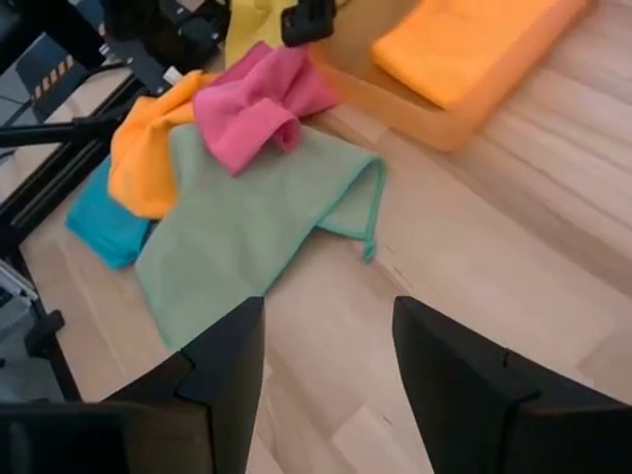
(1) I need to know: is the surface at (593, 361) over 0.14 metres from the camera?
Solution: yes
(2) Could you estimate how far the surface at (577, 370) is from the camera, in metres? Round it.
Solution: 0.32 metres
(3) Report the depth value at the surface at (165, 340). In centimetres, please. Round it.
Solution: 45 centimetres
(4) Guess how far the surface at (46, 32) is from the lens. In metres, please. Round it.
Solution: 0.72 metres
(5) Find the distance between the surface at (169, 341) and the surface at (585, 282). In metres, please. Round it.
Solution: 0.39 metres
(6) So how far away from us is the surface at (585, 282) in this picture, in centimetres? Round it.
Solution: 34 centimetres
